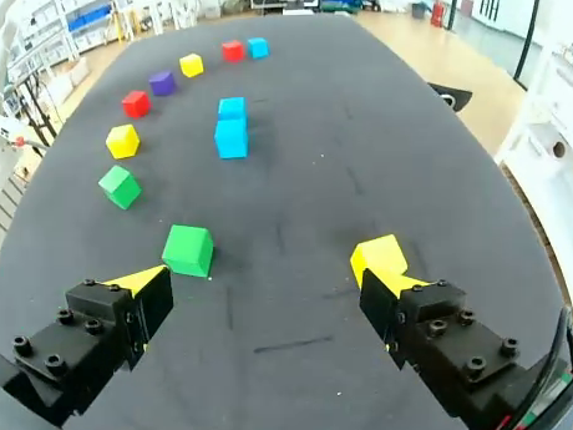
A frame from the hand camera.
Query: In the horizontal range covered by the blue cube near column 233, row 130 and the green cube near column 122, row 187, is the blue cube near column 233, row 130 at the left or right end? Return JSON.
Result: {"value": "right"}
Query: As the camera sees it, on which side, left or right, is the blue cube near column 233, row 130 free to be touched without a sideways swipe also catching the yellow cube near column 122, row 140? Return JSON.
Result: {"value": "right"}
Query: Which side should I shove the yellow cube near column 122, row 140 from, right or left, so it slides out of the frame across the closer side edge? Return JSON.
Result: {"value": "right"}
